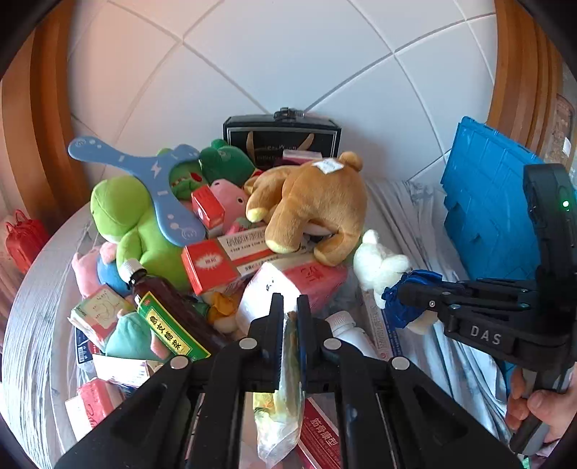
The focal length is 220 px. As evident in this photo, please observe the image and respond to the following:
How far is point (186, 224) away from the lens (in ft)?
0.800

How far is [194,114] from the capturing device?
49.4cm

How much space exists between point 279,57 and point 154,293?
575 millimetres

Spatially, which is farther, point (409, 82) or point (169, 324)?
point (409, 82)

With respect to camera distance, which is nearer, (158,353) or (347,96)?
(158,353)

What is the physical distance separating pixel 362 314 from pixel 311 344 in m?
0.264

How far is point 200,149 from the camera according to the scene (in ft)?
1.849

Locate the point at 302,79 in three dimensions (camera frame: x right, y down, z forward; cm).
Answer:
(3.8, -42.0, 46.2)

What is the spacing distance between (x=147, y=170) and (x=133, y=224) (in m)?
0.083

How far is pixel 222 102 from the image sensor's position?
1.592 feet

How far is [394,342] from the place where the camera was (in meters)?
0.264

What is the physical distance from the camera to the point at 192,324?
0.594 feet

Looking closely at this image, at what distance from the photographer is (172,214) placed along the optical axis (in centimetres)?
24.1

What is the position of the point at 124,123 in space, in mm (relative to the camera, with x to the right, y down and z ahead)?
(-490, -354, 460)

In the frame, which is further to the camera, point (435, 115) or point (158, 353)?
point (435, 115)

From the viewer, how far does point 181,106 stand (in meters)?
0.472

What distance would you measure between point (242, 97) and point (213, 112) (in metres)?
0.086
